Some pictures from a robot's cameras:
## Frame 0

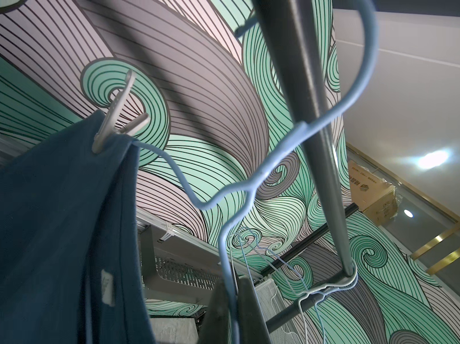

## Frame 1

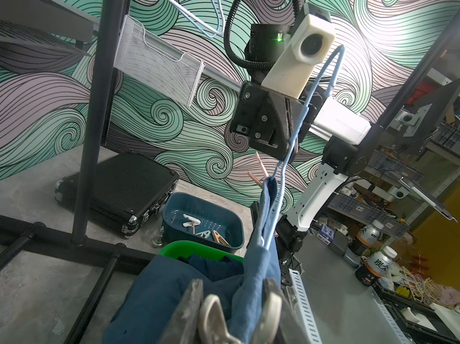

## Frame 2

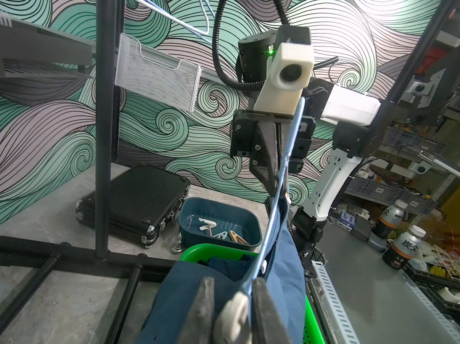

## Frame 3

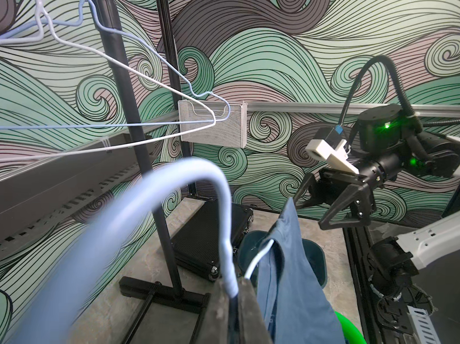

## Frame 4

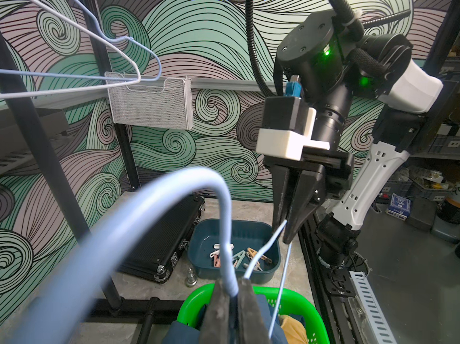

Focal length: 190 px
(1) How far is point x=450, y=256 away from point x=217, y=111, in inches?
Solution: Roughly 33.9 in
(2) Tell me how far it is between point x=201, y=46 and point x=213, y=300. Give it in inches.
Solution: Roughly 27.7 in
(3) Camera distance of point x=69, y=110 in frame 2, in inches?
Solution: Roughly 23.3 in
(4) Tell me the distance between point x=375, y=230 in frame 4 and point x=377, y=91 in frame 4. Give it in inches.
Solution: Roughly 23.7 in
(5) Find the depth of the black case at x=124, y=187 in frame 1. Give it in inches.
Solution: Roughly 21.0 in
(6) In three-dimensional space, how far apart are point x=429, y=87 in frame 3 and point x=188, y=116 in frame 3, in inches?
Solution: Roughly 30.2 in
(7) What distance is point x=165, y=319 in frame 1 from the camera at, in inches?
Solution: Roughly 9.8 in
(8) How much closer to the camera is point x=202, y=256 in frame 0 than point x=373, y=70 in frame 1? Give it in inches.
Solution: 4.8 in
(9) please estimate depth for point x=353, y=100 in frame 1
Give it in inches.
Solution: Roughly 30.5 in
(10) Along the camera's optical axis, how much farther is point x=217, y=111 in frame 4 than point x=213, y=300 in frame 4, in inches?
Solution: Roughly 25.4 in
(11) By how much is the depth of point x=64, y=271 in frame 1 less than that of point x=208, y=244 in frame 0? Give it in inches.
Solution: 10.3 in
